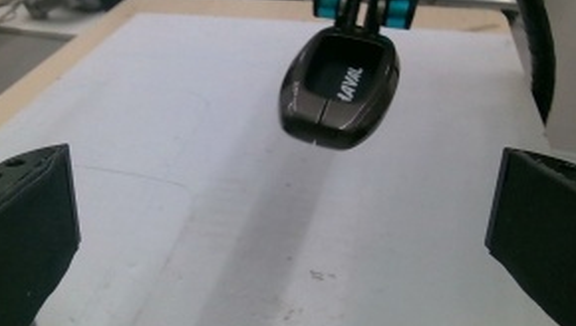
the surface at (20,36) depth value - 2.172 metres
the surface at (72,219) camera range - 0.084 metres
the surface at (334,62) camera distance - 0.216 metres
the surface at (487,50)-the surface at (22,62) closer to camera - the surface at (487,50)
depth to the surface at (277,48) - 0.536 metres
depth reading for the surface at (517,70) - 0.493 metres
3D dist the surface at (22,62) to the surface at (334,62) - 2.210 metres
